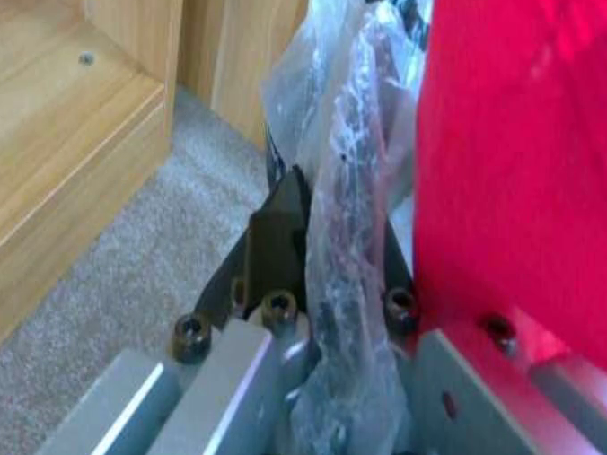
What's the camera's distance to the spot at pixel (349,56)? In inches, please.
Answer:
5.1 inches
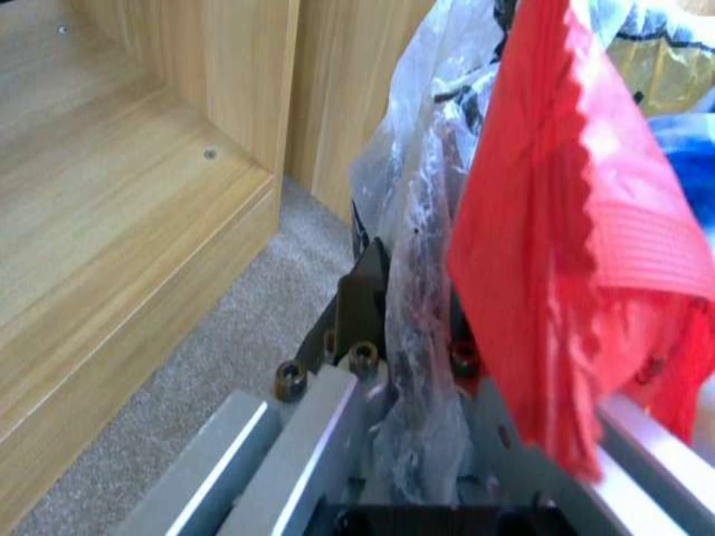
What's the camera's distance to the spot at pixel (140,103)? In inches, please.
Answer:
17.0 inches
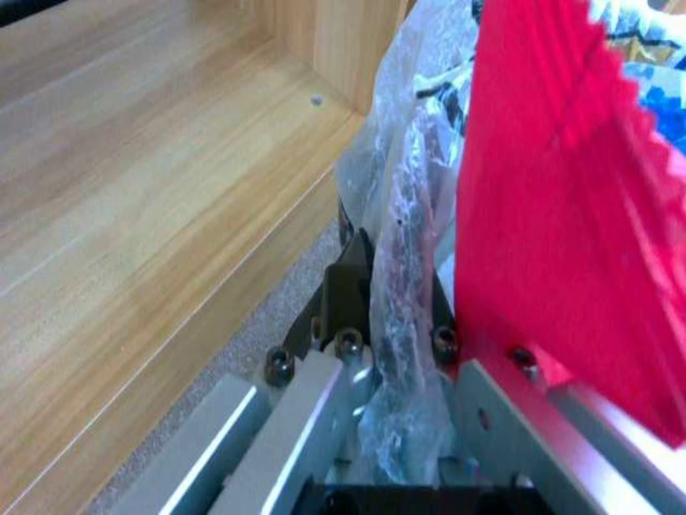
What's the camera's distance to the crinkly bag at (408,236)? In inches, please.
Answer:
4.5 inches
